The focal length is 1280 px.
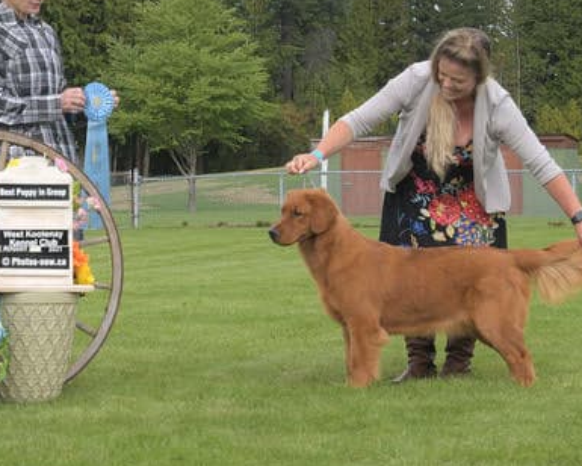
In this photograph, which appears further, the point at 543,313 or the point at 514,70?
the point at 514,70

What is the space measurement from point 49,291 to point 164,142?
41789mm

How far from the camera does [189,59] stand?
44.8 metres

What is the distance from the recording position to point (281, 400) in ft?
19.8

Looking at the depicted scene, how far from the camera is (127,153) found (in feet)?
195

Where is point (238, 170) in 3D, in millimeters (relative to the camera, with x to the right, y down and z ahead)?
(-2360, -2799, 57018)

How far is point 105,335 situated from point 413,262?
1.58 metres

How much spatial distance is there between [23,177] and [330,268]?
5.15 feet

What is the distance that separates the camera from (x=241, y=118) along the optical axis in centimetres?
4673

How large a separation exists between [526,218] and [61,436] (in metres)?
26.3

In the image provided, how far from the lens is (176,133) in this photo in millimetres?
46465

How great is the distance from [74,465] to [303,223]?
198 cm

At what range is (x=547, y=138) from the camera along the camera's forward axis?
37295mm

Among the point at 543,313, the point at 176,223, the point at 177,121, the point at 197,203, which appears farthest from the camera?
the point at 177,121

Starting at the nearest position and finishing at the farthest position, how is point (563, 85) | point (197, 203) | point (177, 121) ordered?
point (197, 203)
point (177, 121)
point (563, 85)

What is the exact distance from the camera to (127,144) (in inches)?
2283

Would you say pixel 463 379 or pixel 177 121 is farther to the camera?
pixel 177 121

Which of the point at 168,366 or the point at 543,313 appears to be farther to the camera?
the point at 543,313

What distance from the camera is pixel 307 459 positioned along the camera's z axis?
478 cm

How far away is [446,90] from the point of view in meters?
6.41

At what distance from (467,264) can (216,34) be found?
4120 cm

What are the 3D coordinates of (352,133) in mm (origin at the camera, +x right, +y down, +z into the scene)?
(309, -494, 6405)

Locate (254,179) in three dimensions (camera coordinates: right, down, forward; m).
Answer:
(-1.02, -1.50, 35.82)
